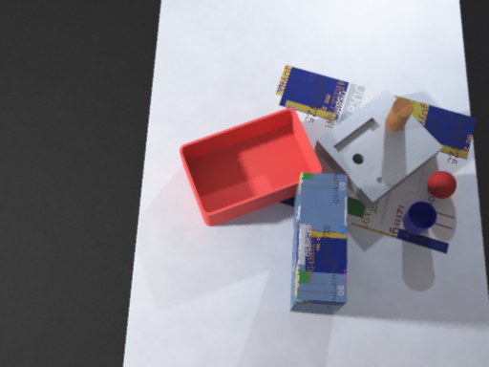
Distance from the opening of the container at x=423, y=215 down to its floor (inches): 2.0
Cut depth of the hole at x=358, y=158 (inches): 1.6
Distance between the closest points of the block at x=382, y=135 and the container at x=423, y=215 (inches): 2.0
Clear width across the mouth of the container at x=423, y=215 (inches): 2.1
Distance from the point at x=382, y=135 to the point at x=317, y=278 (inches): 14.7
